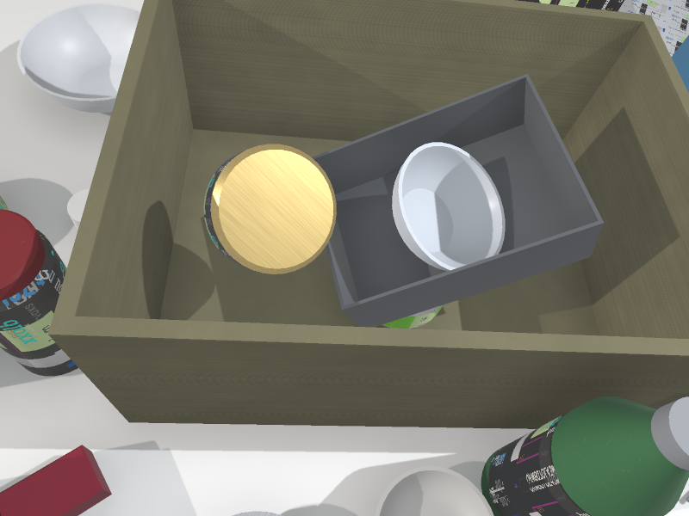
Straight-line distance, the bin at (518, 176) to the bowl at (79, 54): 46.4 cm.
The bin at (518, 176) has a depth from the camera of 42.5 cm.
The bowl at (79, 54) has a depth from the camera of 56.3 cm.
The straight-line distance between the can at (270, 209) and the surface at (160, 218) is 12.2 cm.
